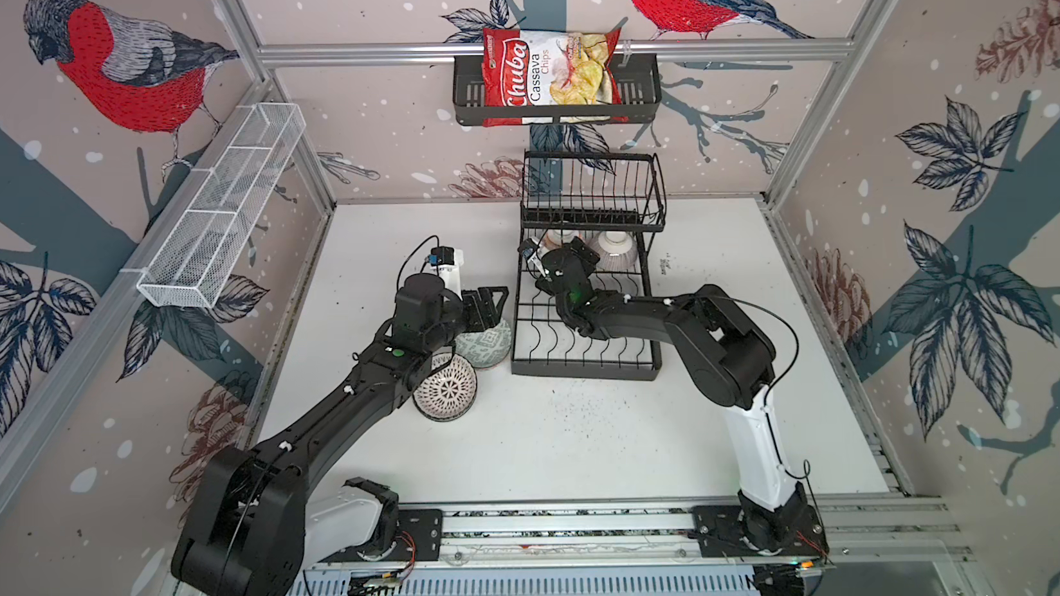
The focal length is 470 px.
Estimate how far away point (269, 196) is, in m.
0.817
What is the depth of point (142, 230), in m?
0.696
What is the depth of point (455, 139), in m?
1.149
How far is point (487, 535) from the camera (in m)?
0.758
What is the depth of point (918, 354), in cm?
81.3
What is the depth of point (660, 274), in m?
1.080
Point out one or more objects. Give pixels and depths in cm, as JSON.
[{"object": "aluminium mounting rail", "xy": [924, 532], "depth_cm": 76.0}, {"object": "red cassava chips bag", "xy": [519, 66], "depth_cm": 88.2}]
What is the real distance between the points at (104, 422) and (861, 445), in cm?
119.6
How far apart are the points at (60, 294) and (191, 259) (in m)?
0.161
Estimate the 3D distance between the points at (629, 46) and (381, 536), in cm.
92.9
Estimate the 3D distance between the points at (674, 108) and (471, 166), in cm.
51.1
